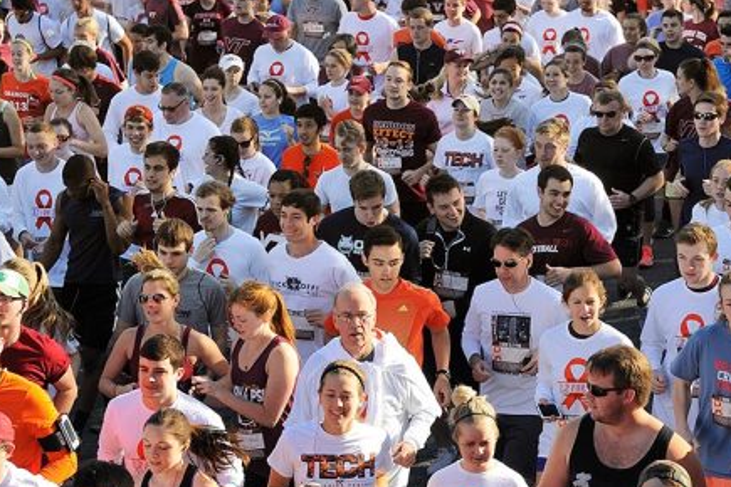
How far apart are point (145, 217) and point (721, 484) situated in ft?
23.3

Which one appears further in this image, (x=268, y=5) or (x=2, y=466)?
(x=268, y=5)

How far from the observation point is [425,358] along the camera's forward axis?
20697 mm

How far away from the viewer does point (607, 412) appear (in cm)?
1407

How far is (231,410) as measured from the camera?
18299 millimetres

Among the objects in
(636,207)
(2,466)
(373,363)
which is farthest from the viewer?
(636,207)

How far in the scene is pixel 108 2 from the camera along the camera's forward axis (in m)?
40.4

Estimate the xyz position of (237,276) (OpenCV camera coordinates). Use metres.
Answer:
(-0.67, 0.17, 20.36)

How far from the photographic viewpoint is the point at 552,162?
2259cm

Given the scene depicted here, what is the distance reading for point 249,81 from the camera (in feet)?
102

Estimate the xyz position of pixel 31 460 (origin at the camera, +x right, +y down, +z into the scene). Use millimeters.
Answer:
(-1400, 911, 16153)

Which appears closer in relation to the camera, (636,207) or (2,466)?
(2,466)

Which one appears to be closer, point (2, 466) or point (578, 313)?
point (2, 466)

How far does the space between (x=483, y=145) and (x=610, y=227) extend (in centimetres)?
275

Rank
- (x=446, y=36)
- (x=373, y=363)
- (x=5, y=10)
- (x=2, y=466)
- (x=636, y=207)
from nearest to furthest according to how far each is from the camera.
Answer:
(x=2, y=466) < (x=373, y=363) < (x=636, y=207) < (x=446, y=36) < (x=5, y=10)

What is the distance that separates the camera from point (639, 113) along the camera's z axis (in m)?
28.7

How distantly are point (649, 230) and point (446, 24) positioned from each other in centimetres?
481

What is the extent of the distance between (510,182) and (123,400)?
24.9ft

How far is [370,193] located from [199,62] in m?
14.8

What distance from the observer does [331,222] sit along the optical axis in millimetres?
21849

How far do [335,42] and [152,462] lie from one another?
16.6 metres

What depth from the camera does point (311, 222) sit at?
65.8 ft

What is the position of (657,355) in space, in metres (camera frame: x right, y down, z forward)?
(1.40, 0.53, 18.48)
